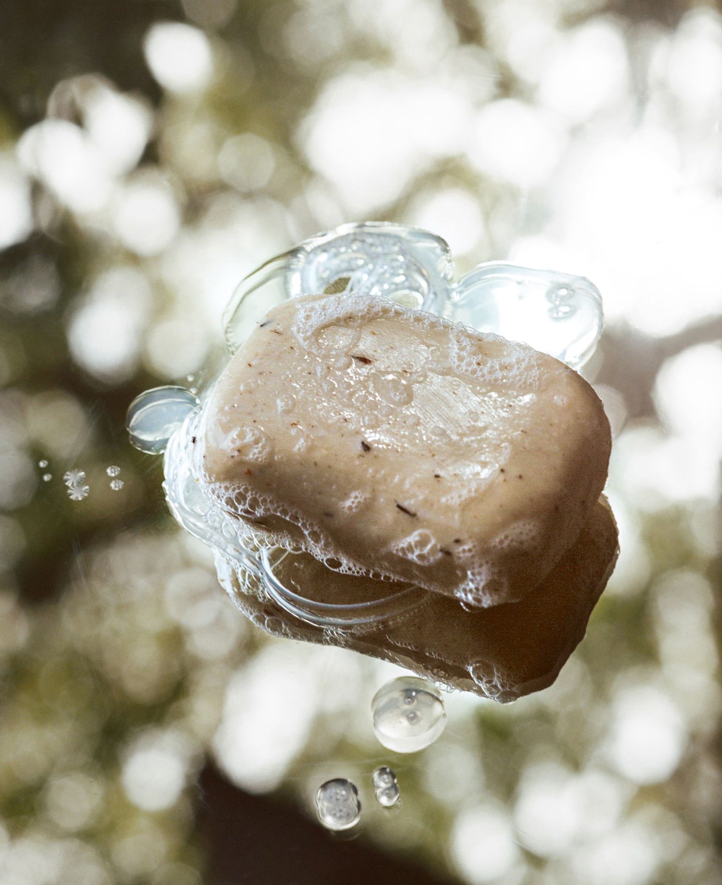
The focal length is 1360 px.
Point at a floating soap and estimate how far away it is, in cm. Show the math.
Position in the image: (404, 447)
Endpoints: (210, 401), (599, 493)
Apparent span = √((599 − 210)² + (493 − 401)²) = 400 px
Physical span ≈ 8.0 cm
Distance = focal length × physical span / apparent span = 1360 × 8.0 / 400 = 27.2 cm
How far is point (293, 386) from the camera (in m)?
0.274
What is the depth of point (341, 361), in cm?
28.0
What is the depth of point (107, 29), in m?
0.387
